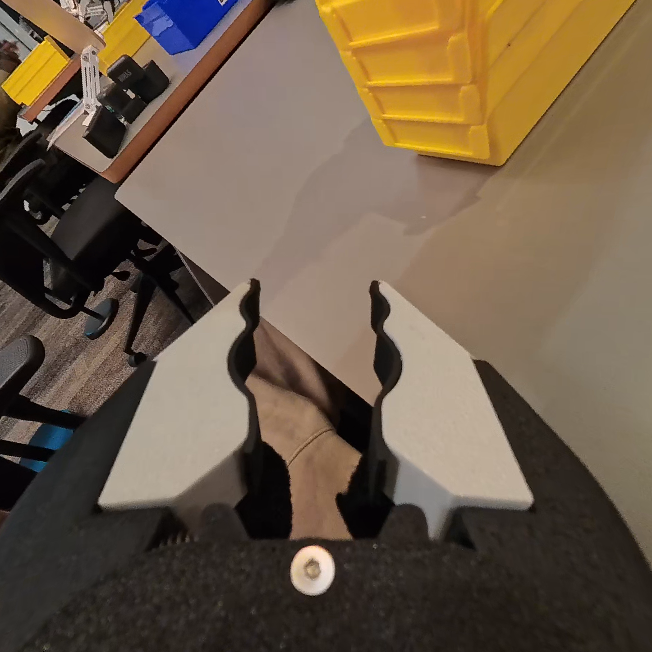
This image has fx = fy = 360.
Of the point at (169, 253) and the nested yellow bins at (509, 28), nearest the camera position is the nested yellow bins at (509, 28).
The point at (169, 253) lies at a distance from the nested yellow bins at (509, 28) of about 1505 millimetres.
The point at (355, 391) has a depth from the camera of 236 millimetres.
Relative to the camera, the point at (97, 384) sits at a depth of 1661 millimetres.
